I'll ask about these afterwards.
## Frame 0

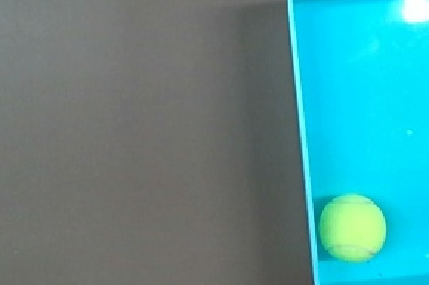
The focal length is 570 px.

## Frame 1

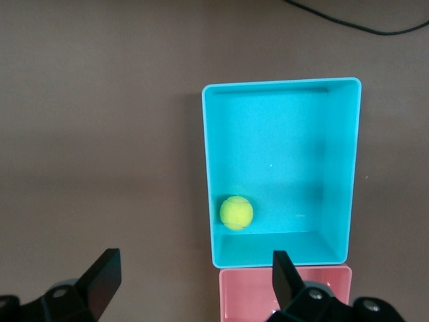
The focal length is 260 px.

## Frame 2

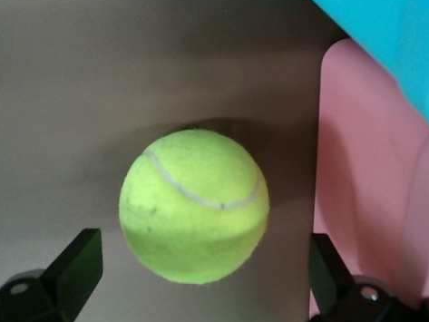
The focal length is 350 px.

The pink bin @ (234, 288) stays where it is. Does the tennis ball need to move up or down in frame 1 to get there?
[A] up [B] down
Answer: B
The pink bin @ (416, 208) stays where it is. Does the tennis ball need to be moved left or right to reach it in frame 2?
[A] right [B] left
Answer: A
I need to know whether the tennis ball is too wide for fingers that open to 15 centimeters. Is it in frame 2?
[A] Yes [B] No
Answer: B
